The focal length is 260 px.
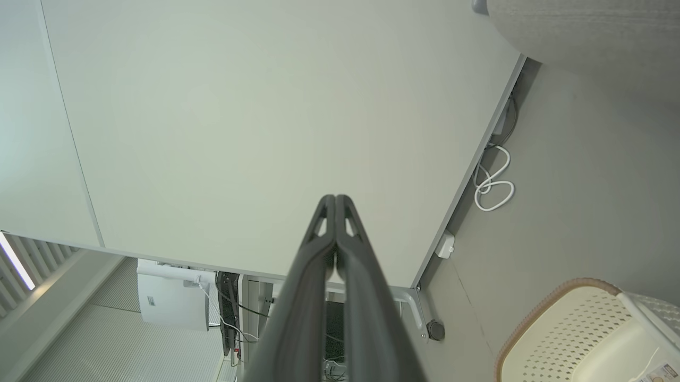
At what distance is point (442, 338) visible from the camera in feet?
2.949

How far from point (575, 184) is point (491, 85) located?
0.308 m

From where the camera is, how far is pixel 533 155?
64.2 centimetres

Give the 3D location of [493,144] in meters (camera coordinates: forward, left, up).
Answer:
(0.782, -0.478, 0.138)

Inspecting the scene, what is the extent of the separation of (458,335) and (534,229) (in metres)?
0.435

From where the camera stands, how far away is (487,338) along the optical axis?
0.694m

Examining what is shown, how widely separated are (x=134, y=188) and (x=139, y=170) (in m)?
0.074

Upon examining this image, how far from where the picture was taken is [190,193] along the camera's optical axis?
81.4 centimetres

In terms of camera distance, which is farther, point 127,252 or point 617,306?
point 127,252

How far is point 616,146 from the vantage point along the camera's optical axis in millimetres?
451

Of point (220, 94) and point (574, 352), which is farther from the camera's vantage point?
point (220, 94)

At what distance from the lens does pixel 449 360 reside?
840 millimetres

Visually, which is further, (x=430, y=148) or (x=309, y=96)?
(x=430, y=148)

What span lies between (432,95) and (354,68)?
216mm

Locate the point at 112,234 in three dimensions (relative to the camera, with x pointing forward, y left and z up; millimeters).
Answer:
(896, 793, -157)

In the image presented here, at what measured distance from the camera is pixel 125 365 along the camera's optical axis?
1.954m

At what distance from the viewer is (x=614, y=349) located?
0.387 metres

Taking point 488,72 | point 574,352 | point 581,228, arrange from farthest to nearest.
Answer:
point 488,72 > point 581,228 > point 574,352

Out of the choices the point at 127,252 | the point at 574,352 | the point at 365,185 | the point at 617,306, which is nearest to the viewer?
the point at 617,306

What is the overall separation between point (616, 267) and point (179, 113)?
1003 mm

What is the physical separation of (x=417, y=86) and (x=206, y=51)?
0.526 metres

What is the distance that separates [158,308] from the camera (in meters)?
1.261

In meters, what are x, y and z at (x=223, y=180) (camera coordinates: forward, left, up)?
(0.792, 0.346, 0.028)
